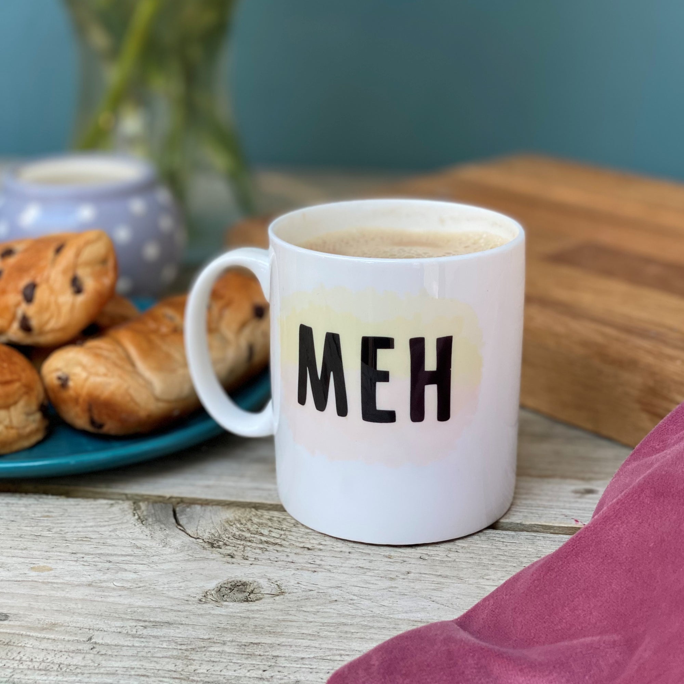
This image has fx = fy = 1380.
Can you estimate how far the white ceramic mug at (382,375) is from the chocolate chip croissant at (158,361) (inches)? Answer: They're about 4.2 inches apart.
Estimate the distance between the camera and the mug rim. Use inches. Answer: Maybe 16.7 inches.
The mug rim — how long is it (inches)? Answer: It comes to about 3.3 inches.
